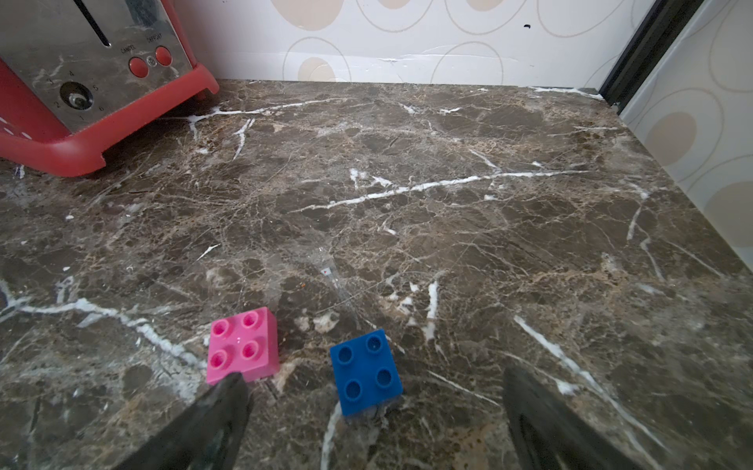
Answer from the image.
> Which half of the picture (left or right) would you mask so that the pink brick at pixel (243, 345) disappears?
left
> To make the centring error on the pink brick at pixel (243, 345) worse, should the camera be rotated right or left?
right
